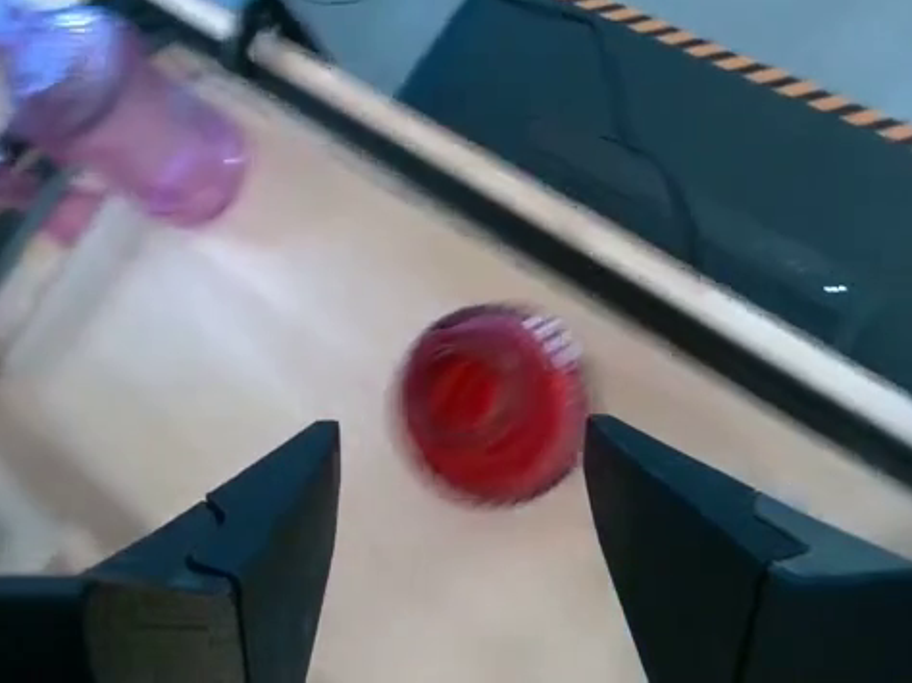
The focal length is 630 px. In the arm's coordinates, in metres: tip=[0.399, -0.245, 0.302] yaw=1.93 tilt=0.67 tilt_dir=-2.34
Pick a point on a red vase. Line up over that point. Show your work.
Red vase: at (493, 404)
Where the gripper would land: (524, 461)
Offset right in the picture ≈ -0.008 m
Offset up in the picture ≈ 0.016 m
Picture right, in the arm's axes = (cos(yaw), sin(yaw)) = (cos(1.93), sin(1.93)) = (-0.352, 0.936)
Picture up, in the arm's axes = (-sin(yaw), cos(yaw)) = (-0.936, -0.352)
Move = offset right · picture right + offset up · picture up = -0.008 · (-0.352, 0.936) + 0.016 · (-0.936, -0.352) = (-0.012, -0.013) m
Goal = tip + move = (0.399, -0.245) + (-0.012, -0.013) = (0.387, -0.258) m
Length of the move = √((-0.012)² + (-0.013)²) = 0.018 m
Lined up before the move (within 0.02 m)? 0.018 < 0.02, so yes
